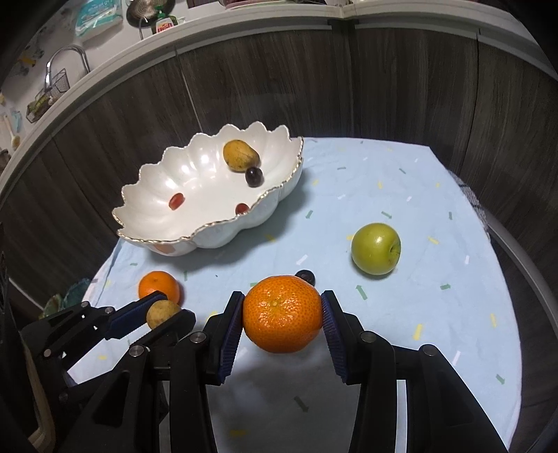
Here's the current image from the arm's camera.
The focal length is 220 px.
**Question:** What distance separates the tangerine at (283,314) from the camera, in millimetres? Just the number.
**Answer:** 97

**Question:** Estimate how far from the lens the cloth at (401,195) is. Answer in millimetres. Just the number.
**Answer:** 258

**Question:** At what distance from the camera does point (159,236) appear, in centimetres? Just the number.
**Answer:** 26.3

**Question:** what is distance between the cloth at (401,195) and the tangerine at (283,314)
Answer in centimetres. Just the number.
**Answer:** 24.8

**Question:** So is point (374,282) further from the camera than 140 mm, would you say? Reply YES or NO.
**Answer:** YES

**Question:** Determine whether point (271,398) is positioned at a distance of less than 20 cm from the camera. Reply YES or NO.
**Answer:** YES

